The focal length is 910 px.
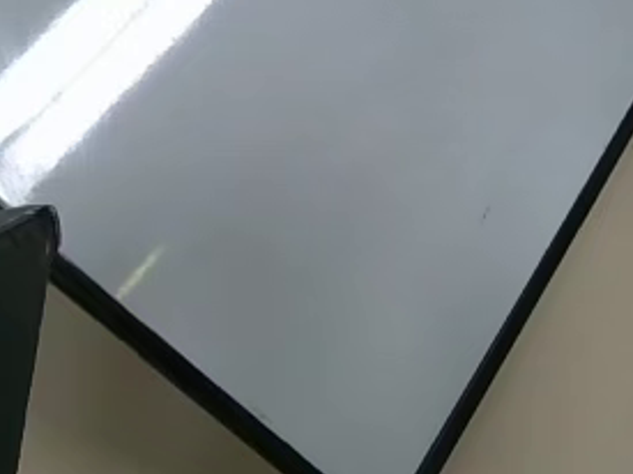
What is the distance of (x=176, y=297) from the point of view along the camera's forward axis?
7.28 inches

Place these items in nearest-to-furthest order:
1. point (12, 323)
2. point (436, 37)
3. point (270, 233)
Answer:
point (12, 323), point (270, 233), point (436, 37)

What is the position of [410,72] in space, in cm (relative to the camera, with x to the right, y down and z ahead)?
(2.3, -4.0, 21.6)

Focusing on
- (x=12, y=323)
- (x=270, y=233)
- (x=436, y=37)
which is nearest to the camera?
(x=12, y=323)

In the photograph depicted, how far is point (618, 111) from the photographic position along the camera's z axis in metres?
0.24

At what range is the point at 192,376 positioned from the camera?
18.4 cm

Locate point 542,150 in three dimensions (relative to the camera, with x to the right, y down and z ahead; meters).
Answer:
(0.056, -0.022, 0.228)

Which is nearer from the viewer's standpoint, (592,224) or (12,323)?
(12,323)

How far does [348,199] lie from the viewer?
0.670 feet

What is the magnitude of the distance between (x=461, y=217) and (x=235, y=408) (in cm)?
7.0

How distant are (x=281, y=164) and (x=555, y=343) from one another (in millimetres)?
79

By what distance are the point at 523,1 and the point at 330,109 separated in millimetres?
66

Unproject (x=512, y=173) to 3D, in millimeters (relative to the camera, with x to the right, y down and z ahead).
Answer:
(48, -16, 223)

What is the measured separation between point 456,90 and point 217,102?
0.202ft

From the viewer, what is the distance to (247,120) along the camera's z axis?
198 millimetres

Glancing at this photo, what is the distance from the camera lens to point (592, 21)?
0.24 metres

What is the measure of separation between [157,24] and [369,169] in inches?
2.26

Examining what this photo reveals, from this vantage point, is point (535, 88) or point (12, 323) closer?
point (12, 323)

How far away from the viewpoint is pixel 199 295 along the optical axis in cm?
18.7

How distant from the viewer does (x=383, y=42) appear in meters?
0.21

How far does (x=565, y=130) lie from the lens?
0.23 m

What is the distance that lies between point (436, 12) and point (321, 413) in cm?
10.1
